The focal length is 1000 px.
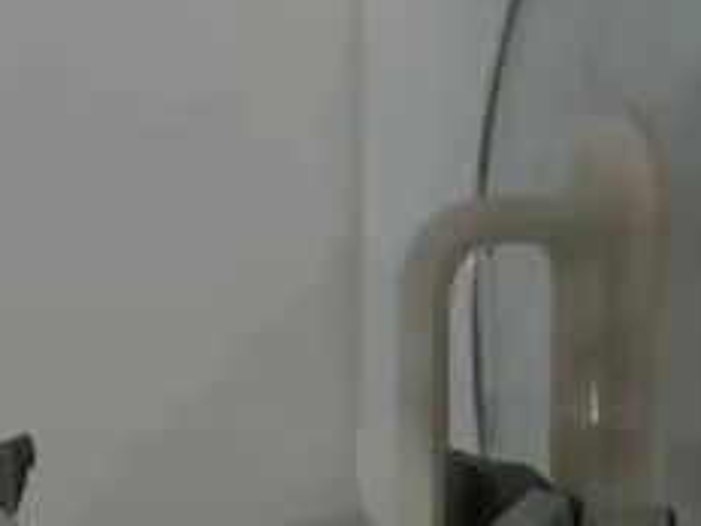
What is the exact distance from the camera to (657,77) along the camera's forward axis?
22.7 cm

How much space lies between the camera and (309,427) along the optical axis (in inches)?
22.30

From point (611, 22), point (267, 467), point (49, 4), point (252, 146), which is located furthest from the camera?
point (267, 467)

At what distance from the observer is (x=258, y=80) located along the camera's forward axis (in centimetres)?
50.6

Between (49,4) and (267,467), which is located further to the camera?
(267,467)

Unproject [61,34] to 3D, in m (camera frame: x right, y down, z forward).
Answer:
(-0.144, -0.114, 0.478)

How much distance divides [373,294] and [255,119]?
0.108m

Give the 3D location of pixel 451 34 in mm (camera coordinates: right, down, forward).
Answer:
(35, -83, 368)

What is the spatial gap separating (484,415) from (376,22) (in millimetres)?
205

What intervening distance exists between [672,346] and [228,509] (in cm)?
36.1

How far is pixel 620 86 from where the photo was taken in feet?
0.819

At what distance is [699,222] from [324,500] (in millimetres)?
404

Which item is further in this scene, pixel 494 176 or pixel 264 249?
pixel 264 249

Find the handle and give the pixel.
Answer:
(605, 337)

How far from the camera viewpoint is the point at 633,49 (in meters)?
0.237

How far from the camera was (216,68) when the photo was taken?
19.67 inches

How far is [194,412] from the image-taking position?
550 mm

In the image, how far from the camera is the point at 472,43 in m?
0.347
